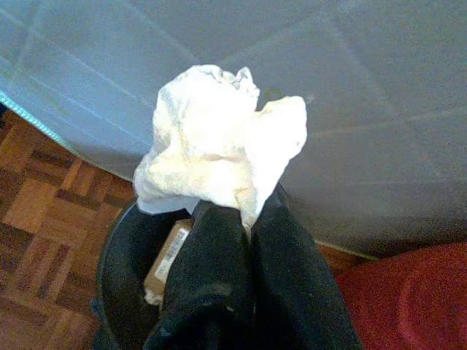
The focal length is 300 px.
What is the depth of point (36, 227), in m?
0.77
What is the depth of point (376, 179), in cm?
35.0
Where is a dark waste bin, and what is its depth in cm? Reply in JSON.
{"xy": [115, 281], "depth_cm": 43.3}
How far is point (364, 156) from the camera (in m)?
0.30
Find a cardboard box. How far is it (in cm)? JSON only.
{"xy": [156, 278], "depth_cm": 50.0}
